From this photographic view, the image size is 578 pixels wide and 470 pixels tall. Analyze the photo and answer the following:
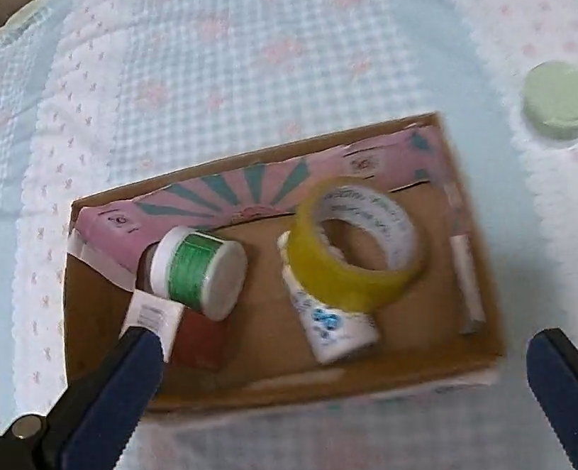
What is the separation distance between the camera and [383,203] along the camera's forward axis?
12.63 inches

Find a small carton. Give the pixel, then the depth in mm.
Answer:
[191,328], 304 mm

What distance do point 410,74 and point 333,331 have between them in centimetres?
25.6

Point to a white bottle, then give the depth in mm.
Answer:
(332,317), 305 mm

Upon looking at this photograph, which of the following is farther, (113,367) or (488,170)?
(488,170)

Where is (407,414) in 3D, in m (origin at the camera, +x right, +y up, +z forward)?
(0.086, -0.138, 0.305)

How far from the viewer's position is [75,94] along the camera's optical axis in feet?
1.827

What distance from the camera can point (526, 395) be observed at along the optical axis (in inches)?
10.92

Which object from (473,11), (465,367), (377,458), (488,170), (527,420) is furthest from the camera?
(473,11)

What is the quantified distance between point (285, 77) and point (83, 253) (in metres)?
0.265

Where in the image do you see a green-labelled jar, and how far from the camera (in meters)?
(197,267), 0.330 meters

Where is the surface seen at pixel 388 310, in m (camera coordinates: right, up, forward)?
(0.077, -0.060, 0.332)

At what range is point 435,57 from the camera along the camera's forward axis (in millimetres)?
388

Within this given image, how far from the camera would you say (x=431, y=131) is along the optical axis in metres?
0.279

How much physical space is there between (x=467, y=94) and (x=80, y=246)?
1.226 feet

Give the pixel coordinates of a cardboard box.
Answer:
(113, 334)

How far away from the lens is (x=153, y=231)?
39.2 cm

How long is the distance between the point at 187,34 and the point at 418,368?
1.569ft

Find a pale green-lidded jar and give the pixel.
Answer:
(560,99)

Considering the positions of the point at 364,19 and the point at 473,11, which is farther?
the point at 364,19

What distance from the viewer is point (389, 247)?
1.057 ft

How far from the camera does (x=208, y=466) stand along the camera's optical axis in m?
0.341

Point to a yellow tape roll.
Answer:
(357, 253)
